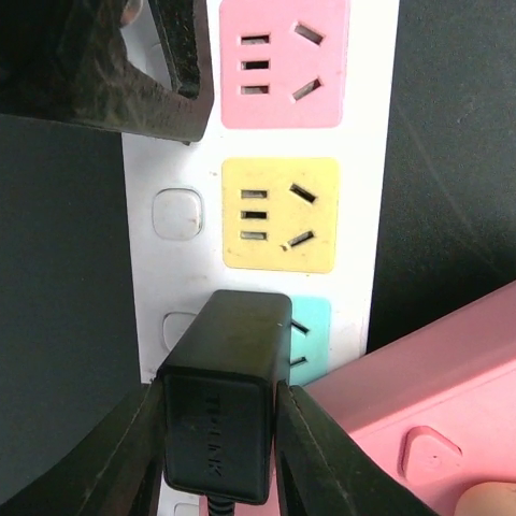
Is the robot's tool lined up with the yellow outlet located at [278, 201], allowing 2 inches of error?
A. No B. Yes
B.
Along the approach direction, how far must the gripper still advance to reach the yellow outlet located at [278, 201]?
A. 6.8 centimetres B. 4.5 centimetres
B.
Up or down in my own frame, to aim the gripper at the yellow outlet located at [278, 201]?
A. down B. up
B.
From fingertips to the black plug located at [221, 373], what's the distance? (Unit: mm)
12 millimetres
